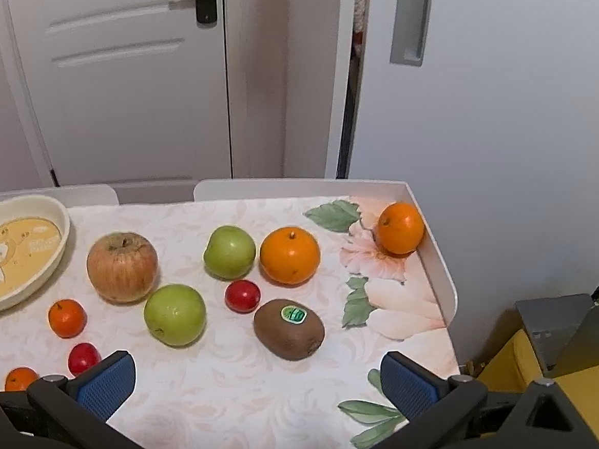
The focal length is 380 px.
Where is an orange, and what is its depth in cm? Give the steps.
Pixel: (288, 253)
Endpoints: (259, 255), (320, 255)
Size in the image = 320 − 259 = 61 px
Real size ≈ 6.0 cm
Depth = focal length × real size / size in the image = 380 × 6.0 / 61 = 37.4 cm
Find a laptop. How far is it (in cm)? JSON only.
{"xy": [551, 322], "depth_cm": 70.0}
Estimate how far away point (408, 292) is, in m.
0.383
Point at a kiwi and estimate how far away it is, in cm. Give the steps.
Pixel: (285, 327)
Endpoints: (258, 309), (317, 348)
Size in the image = √((317 − 258)² + (348 − 309)²) = 71 px
Real size ≈ 6.2 cm
Depth = focal length × real size / size in the image = 380 × 6.2 / 71 = 33.2 cm
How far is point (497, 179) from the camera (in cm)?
53.7
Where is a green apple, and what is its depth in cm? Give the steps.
Pixel: (174, 311)
Endpoints: (143, 315), (205, 315)
Size in the image = 205 − 143 = 62 px
Real size ≈ 5.4 cm
Depth = focal length × real size / size in the image = 380 × 5.4 / 62 = 33.1 cm
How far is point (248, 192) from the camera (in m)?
0.473
